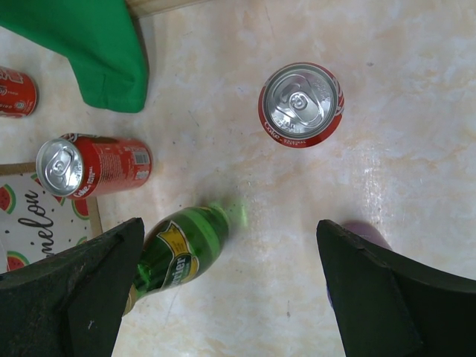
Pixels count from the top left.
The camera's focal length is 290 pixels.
Q: Which of the bag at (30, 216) and the upright can is closer to the fingertips of the robot arm?
A: upright can
Q: Is the gripper to the left of the green bottle in the image?
A: No
Q: Is the green bottle beyond where the jaws end up after a 0.6 in advance along their pointing direction?
A: Yes
